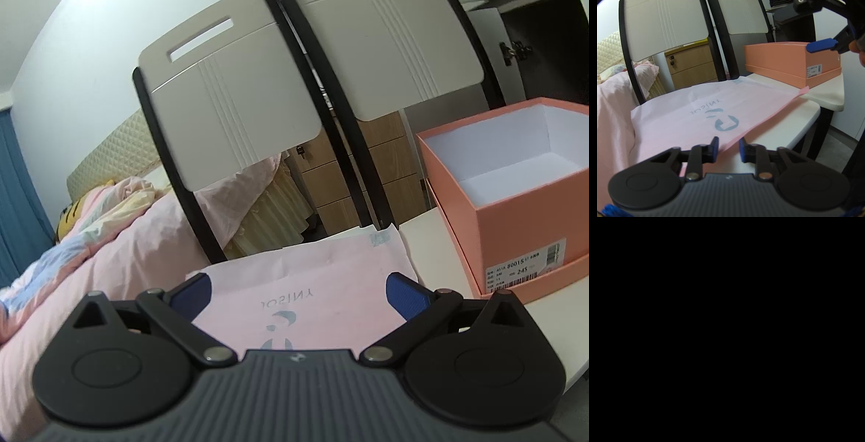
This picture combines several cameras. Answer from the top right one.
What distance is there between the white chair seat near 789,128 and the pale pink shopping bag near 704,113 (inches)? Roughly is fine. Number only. 7
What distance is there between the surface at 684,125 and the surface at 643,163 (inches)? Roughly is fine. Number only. 8
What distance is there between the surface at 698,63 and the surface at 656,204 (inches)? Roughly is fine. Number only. 37
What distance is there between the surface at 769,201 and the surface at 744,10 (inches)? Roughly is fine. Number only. 25
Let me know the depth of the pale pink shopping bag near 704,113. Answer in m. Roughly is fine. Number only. 0.28
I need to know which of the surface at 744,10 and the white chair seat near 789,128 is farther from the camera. surface at 744,10
